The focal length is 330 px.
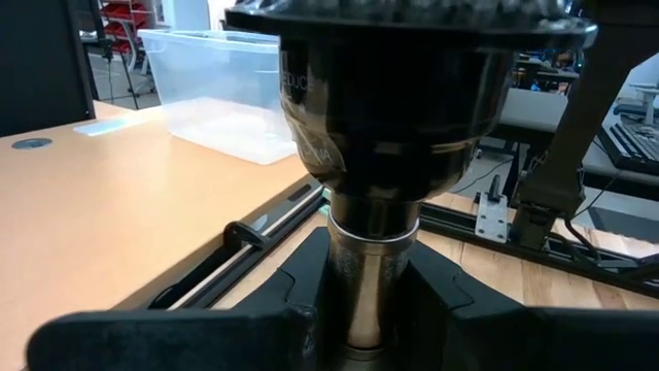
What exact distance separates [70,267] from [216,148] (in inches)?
12.62

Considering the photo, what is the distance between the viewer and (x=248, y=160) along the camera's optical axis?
0.59 metres

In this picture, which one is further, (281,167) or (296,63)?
(281,167)

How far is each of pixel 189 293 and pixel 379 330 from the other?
0.32 meters

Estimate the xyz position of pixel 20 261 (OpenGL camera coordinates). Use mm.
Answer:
(-327, -75, -347)

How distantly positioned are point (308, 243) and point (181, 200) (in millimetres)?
427

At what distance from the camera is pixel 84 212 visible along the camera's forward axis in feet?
1.40

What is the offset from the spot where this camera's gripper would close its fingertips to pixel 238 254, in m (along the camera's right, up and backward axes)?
(-0.125, -0.060, -0.298)

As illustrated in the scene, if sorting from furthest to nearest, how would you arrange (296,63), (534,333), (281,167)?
(281,167) > (296,63) > (534,333)

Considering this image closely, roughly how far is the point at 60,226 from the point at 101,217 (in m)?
0.04

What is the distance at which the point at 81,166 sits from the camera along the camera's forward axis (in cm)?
53.3

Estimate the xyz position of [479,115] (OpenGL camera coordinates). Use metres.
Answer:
(0.027, 0.014, -0.061)

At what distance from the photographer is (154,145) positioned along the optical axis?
2.034 feet

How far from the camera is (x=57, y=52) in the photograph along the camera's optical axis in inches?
26.85

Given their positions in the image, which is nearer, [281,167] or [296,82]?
[296,82]

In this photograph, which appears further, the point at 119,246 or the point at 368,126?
the point at 119,246

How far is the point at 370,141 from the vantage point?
2.44 inches

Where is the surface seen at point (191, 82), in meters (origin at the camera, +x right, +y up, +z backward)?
(-0.237, 0.178, -0.557)

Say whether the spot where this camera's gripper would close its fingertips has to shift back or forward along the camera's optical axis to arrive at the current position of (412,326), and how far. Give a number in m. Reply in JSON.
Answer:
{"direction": "back", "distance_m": 0.025}

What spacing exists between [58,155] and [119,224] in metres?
0.27

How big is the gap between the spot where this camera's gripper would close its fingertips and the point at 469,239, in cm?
43.9

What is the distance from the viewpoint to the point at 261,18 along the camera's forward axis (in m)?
0.06

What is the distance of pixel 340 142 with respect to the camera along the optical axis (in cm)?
6.4

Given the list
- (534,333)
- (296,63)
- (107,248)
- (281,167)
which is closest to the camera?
(534,333)

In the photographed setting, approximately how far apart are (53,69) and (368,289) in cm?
88.6

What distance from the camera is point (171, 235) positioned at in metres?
0.40

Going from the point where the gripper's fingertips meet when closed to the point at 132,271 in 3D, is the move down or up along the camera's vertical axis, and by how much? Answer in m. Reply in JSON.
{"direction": "down", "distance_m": 0.066}
